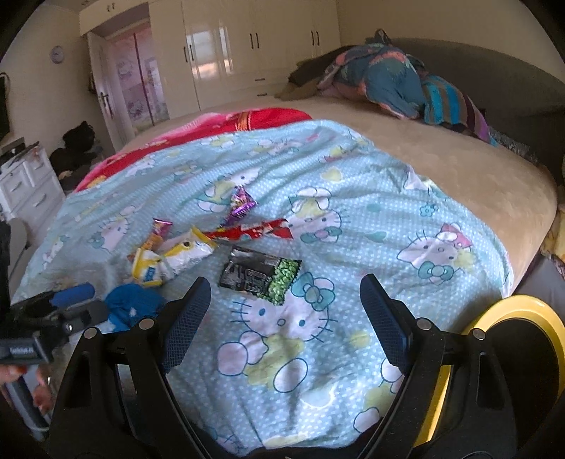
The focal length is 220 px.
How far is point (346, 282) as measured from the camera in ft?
0.65

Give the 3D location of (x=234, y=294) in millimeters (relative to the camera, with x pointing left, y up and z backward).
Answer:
(47, -67, -201)

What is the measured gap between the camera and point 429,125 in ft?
2.35

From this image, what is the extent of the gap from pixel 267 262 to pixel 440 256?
19.4 cm

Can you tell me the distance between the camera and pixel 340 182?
32.5cm

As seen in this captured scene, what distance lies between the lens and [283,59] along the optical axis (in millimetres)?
2114

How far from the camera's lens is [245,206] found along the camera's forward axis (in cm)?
29.4

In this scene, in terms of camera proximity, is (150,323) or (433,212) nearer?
(150,323)

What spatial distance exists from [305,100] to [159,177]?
3.814ft

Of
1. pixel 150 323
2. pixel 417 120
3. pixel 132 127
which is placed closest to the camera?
pixel 150 323

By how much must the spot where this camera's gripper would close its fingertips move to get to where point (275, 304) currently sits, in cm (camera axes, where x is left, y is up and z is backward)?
(0.7, -3.4, -5.4)

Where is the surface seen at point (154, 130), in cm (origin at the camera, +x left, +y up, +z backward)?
(85.9, 63.2, -117.3)

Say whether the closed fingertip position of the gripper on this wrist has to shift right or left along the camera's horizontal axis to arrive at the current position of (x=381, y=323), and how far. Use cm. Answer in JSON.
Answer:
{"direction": "right", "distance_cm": 4.4}

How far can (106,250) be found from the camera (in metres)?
0.27

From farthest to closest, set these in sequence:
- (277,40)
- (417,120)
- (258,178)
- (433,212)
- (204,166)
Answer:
1. (277,40)
2. (417,120)
3. (204,166)
4. (258,178)
5. (433,212)

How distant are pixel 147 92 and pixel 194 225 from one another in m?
3.51

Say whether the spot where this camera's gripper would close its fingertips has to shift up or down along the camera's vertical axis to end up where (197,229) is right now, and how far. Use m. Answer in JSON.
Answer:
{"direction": "up", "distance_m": 0.030}

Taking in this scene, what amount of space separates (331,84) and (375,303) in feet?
5.14

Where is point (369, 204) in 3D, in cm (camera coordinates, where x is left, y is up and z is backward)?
(-11.8, 2.8, -28.0)

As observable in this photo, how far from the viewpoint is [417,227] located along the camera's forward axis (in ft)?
0.78

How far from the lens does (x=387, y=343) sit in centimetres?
7.5

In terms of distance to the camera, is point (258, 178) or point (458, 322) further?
point (258, 178)

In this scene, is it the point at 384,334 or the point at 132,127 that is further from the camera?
the point at 132,127

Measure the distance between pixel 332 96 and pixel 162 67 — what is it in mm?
1996

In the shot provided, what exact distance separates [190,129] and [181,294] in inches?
30.22

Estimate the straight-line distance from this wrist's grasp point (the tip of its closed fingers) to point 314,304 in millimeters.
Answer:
72

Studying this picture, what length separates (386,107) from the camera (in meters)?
0.75
